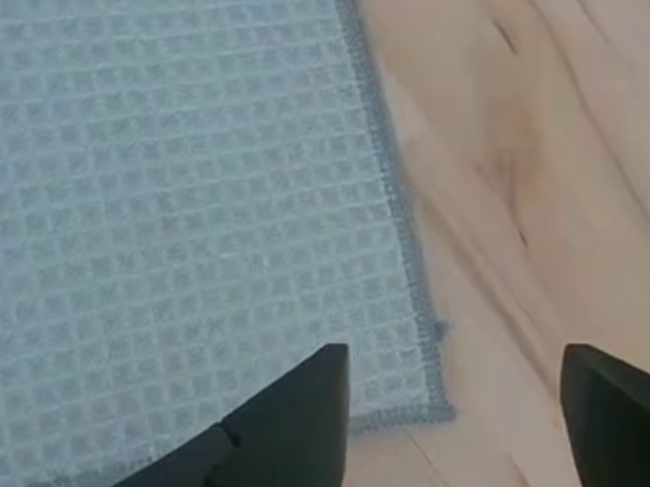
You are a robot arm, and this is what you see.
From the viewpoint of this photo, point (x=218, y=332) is 19.2 cm away.
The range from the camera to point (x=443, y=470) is 19.7 cm.
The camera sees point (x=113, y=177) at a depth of 19.2 cm.
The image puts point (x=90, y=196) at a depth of 19.1 cm.
